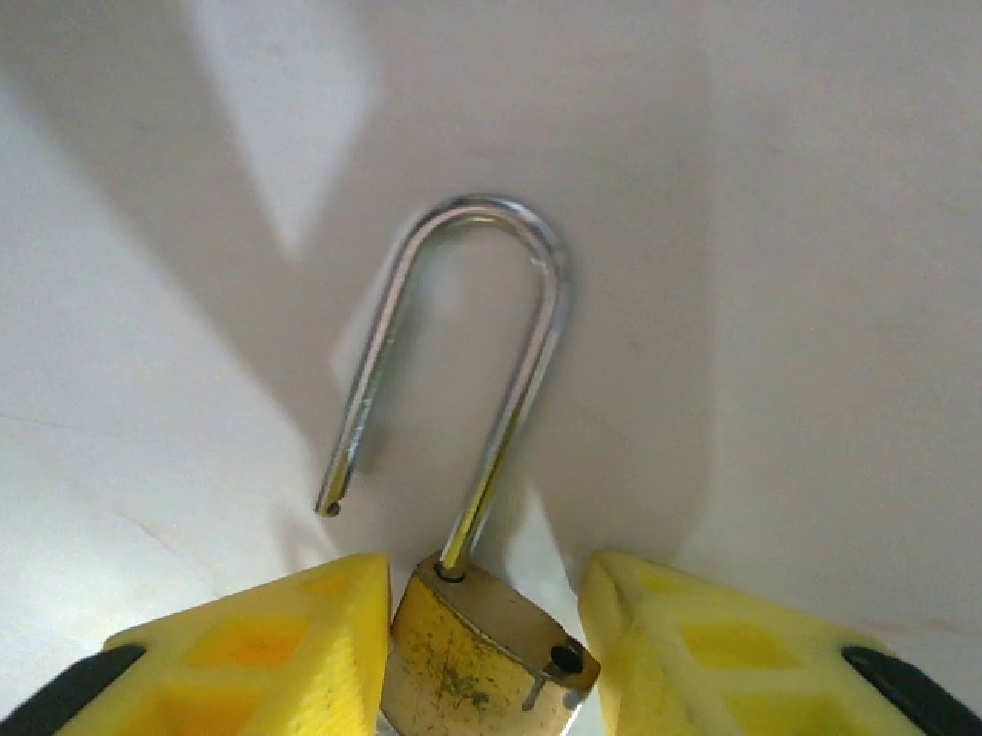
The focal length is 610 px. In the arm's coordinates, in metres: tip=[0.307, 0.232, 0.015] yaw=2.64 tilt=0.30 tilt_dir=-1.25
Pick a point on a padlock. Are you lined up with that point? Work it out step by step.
Padlock: pixel (468, 660)
Going straight down, the gripper lands at: (496, 583)
Offset right in the image: about -0.001 m
Offset up in the image: about -0.004 m
Image right, in the arm's axes = (cos(yaw), sin(yaw)) = (cos(2.64), sin(2.64)) = (-0.877, 0.481)
Image up, in the arm's axes = (-sin(yaw), cos(yaw)) = (-0.481, -0.877)
Move = offset right * image right + offset up * image up = -0.001 * (-0.877, 0.481) + (-0.004) * (-0.481, -0.877) = (0.003, 0.003) m
Goal = tip + move = (0.307, 0.232) + (0.003, 0.003) = (0.310, 0.235) m
Distance to move = sqrt(0.003^2 + 0.003^2) = 0.004 m
Lined up (within 0.02 m)? 0.004 < 0.02, so yes
